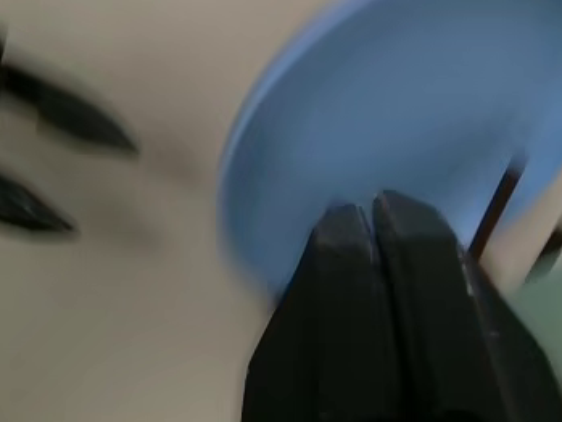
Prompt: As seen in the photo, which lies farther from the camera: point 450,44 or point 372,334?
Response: point 450,44

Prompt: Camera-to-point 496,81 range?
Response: roughly 10.7 inches

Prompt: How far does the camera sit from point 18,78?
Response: roughly 11.8 inches

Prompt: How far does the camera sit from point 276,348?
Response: roughly 2.6 inches

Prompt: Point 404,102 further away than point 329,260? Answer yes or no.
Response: yes

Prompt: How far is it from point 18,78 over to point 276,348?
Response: roughly 10.8 inches

